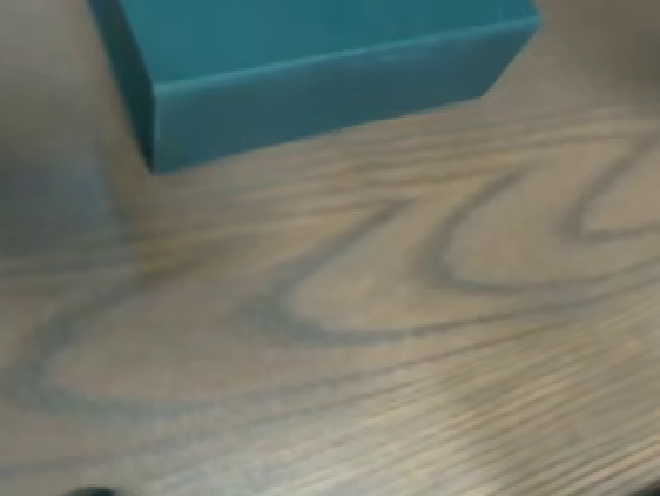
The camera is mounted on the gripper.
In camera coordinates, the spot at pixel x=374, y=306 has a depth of forty centimetres.
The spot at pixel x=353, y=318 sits forty centimetres from the camera.
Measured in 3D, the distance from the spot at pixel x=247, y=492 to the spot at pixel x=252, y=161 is seventeen centimetres.
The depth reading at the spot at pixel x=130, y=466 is thirty-five centimetres.
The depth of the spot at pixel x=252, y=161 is forty-two centimetres.
